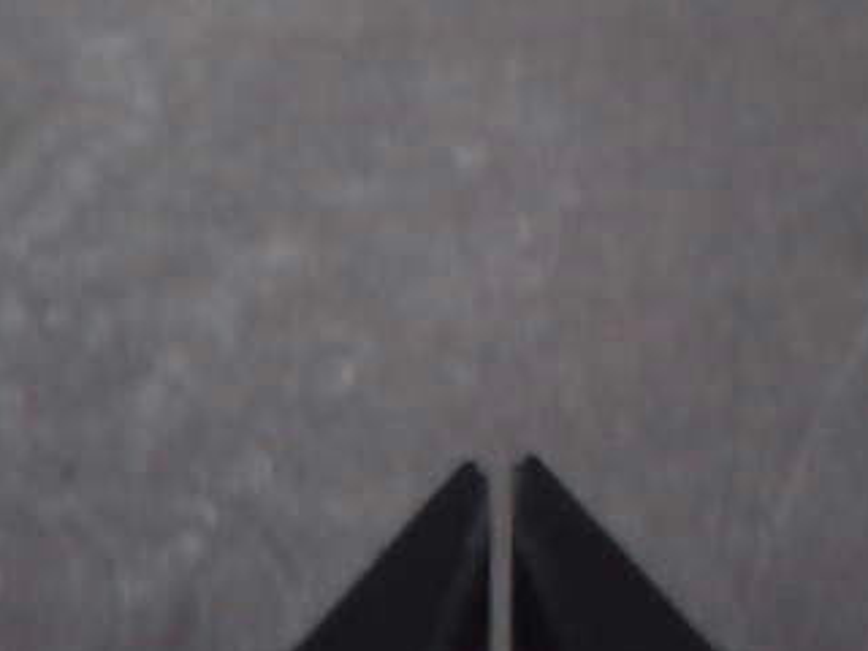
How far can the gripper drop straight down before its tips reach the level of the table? 12.9 centimetres
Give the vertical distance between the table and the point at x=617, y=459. 0.0 centimetres
